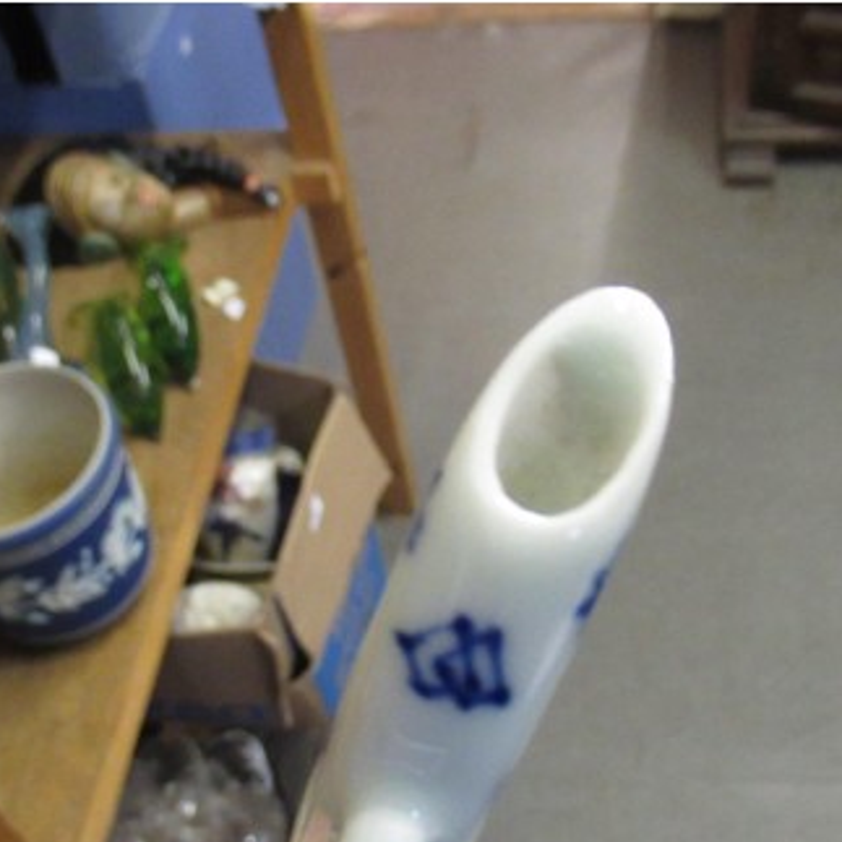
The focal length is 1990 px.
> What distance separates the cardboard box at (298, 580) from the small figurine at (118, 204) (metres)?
0.30 m
